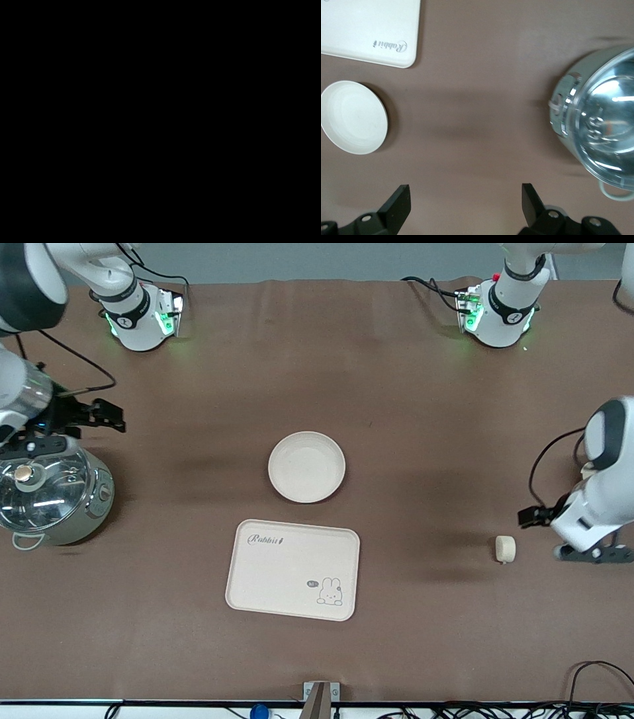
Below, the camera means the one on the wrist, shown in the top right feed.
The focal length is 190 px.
Query: Find the distance between the pot located at (x=607, y=117) and the camera.
Options: 747 millimetres | 375 millimetres
Result: 375 millimetres
Query: Find the distance between pixel (x=534, y=97) and the camera.
Options: 218 millimetres | 57 millimetres | 427 millimetres | 111 millimetres
Result: 427 millimetres
Query: Find the distance between pixel (x=552, y=117) and the camera.
Options: 533 millimetres | 253 millimetres | 367 millimetres
Result: 367 millimetres
Query: Find the distance between pixel (x=494, y=74) and the camera.
Options: 740 millimetres | 246 millimetres | 142 millimetres | 427 millimetres
Result: 427 millimetres
Query: Find the distance between pixel (x=448, y=215) and the camera.
Options: 1150 millimetres | 547 millimetres
Result: 547 millimetres
Query: Find the distance between pixel (x=518, y=97) and the camera.
Options: 640 millimetres | 432 millimetres
Result: 432 millimetres
Query: Which of these is closer to the viewer: pixel (x=481, y=25) or pixel (x=417, y=203)?
Options: pixel (x=481, y=25) | pixel (x=417, y=203)
Result: pixel (x=481, y=25)
Query: Pixel (x=534, y=97) and the pot located at (x=607, y=117): distance?
Options: 304 millimetres | 149 millimetres
Result: 149 millimetres
